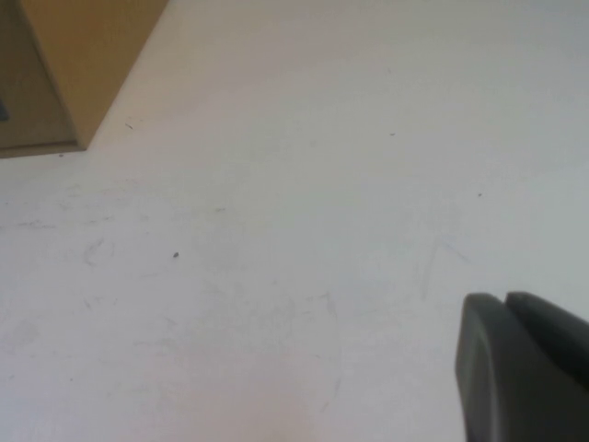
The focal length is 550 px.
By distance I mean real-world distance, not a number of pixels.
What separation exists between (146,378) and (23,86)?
261 millimetres

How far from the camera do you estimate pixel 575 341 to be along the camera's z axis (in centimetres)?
9.1

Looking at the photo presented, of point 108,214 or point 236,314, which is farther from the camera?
point 108,214

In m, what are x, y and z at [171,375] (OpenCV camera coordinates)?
(-0.058, 0.075, 0.283)

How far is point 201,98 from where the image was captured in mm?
511

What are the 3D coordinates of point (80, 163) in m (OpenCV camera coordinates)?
(-0.167, -0.052, 0.453)

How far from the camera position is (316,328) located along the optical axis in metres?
0.292

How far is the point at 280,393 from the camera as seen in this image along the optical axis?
0.266 m

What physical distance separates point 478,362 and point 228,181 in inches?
12.48

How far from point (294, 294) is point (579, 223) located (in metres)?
0.170

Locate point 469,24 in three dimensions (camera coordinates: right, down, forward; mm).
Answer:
(179, -199, 551)

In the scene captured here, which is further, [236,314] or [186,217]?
[186,217]

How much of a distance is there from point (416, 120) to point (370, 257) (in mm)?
156

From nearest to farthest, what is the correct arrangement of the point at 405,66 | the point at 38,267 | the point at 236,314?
1. the point at 236,314
2. the point at 38,267
3. the point at 405,66

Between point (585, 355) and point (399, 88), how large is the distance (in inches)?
16.26

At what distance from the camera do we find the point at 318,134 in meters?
0.436

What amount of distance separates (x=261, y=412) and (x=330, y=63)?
365 millimetres

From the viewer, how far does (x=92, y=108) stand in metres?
0.476

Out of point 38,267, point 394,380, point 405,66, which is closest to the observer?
point 394,380

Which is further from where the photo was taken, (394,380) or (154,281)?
(154,281)

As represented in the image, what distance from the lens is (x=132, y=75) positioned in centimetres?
57.0

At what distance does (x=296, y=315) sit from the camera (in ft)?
0.987

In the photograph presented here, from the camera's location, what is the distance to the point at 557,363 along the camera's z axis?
0.087 metres
